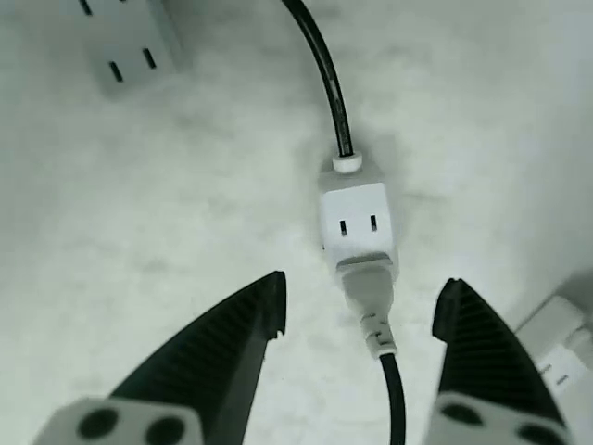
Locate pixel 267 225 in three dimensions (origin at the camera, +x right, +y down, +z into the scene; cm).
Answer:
(-1.2, 0.4, 20.7)

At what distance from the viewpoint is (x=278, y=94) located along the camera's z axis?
0.19m

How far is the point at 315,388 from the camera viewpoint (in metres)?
0.25

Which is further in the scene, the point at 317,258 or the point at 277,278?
the point at 317,258

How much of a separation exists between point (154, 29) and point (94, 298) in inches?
5.11

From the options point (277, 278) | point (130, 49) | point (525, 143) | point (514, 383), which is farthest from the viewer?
point (525, 143)

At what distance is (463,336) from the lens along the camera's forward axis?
97mm

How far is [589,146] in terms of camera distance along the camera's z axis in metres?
0.21

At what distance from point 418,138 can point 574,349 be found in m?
0.13

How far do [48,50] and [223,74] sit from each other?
6.8 cm

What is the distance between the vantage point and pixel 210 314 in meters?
0.11

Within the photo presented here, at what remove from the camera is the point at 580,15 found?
0.618 feet

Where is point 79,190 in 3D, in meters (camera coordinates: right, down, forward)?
(-0.094, -0.012, 0.188)

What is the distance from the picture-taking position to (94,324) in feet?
0.70

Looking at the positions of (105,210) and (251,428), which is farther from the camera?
(251,428)

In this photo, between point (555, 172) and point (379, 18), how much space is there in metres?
0.12

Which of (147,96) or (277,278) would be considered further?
(147,96)

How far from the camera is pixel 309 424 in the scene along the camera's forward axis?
25.9 cm

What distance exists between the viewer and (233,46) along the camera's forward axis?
0.578 feet

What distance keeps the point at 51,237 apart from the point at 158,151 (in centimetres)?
6.5

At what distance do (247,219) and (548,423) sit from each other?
150 millimetres

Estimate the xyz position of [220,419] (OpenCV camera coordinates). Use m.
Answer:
(-0.014, 0.039, 0.081)

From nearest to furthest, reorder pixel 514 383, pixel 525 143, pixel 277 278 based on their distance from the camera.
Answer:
1. pixel 514 383
2. pixel 277 278
3. pixel 525 143
